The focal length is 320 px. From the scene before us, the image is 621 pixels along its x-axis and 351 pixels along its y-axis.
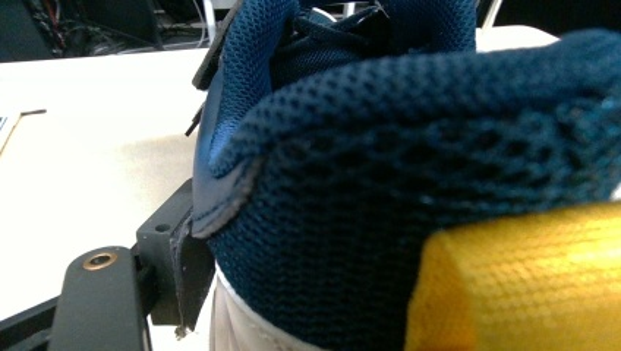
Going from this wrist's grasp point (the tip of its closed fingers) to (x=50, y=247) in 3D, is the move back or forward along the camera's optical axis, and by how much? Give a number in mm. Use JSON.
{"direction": "forward", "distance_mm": 58}

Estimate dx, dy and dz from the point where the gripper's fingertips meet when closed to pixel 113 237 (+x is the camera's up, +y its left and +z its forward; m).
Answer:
(-0.029, 0.120, 0.064)

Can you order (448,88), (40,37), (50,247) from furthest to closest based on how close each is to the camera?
(40,37) → (50,247) → (448,88)

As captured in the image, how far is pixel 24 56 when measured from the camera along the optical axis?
4.038ft

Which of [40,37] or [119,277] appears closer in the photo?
[119,277]

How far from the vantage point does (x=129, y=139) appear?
0.780 ft

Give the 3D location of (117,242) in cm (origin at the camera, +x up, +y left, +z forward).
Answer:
(-3.7, 10.6, 17.5)

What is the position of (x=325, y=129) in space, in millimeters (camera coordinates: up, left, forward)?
(6, -2, 39)

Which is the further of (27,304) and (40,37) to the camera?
(40,37)

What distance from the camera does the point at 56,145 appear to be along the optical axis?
230 millimetres

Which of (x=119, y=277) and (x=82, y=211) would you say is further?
(x=82, y=211)

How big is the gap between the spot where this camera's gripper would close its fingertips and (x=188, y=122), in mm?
188

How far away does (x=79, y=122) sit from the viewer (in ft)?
0.823

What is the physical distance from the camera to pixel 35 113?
25.8 centimetres

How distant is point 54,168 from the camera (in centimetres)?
21.3

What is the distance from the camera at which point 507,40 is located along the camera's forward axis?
1.334ft

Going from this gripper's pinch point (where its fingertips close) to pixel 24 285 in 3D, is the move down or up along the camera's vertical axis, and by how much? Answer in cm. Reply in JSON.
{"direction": "down", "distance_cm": 4.8}

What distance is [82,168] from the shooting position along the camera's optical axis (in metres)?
0.214

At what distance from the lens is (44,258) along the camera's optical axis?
16.6cm

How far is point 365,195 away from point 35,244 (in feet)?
0.677

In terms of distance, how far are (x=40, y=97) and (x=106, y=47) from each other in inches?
64.57

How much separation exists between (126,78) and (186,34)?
5.441ft

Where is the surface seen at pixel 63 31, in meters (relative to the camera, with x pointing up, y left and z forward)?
(0.745, 1.272, 1.630)

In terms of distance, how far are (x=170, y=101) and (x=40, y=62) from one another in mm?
164

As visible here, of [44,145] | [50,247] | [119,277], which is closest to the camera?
[119,277]

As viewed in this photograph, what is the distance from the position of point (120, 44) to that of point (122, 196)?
69.65 inches
